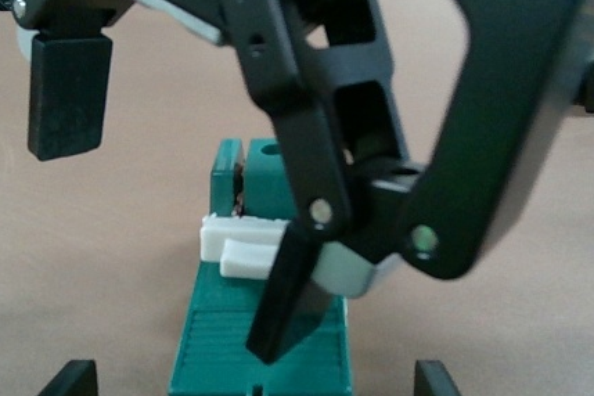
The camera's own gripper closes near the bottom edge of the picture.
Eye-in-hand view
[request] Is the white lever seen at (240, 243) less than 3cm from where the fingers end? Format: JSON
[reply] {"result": false}
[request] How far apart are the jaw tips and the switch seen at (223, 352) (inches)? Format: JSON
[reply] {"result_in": 1.6}
